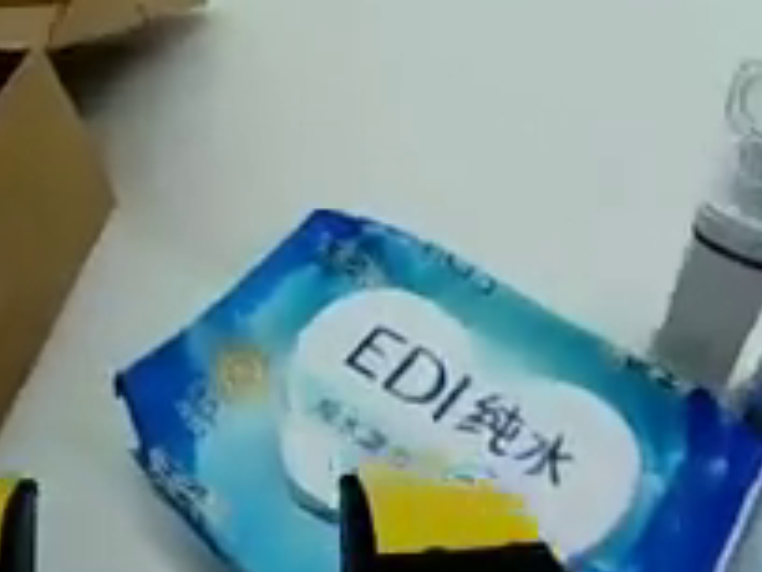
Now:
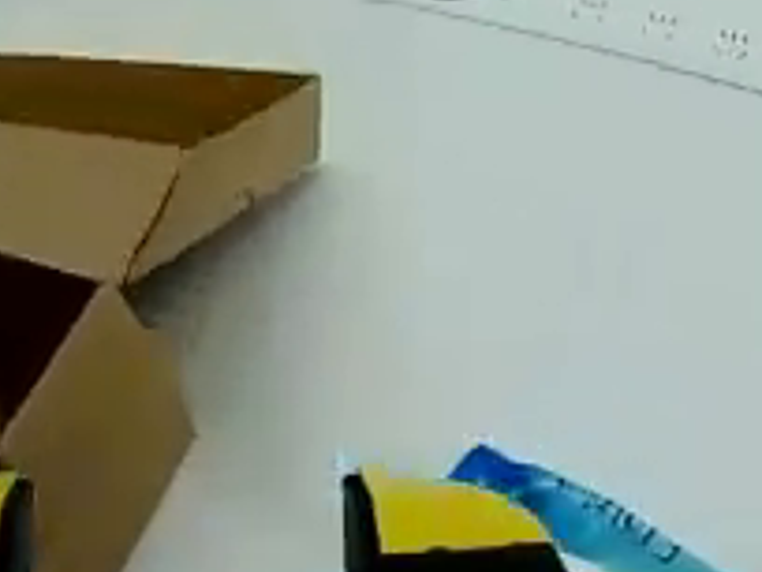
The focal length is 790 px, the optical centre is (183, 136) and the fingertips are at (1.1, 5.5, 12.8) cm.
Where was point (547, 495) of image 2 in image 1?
[378, 239]
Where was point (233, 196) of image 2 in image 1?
[132, 8]
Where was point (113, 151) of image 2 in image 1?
[37, 9]
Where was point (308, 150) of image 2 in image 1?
out of view
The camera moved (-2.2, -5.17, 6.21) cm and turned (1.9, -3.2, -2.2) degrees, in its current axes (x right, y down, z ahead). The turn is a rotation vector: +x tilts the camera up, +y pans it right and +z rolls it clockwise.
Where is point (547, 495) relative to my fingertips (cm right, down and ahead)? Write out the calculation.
Same point in image 1: (378, 239)
Lens distortion: too large to triangulate
Depth by eye ≈ 18.0 cm
Right of the camera ≈ 9.8 cm
Down from the camera ≈ 9.7 cm
Offset = (right, down, depth) - fingertips = (9.8, 9.7, 18.0) - (1.1, 5.5, 12.8) = (8.7, 4.2, 5.2) cm
Between the fingers? no
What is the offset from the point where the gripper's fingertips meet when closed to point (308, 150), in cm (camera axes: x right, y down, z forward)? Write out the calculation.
Same point in image 1: out of view, so can't triangulate
Depth by eye ≈ 31.9 cm
Right of the camera = (x - centre x) * depth / focal length = (308 - 183) * 31.9 / 790 = 5.0 cm
Down from the camera = (y - centre y) * depth / focal length = (150 - 136) * 31.9 / 790 = 0.6 cm
Offset = (right, down, depth) - fingertips = (5.0, 0.6, 31.9) - (1.1, 5.5, 12.8) = (3.9, -4.9, 19.1) cm
Between the fingers? no
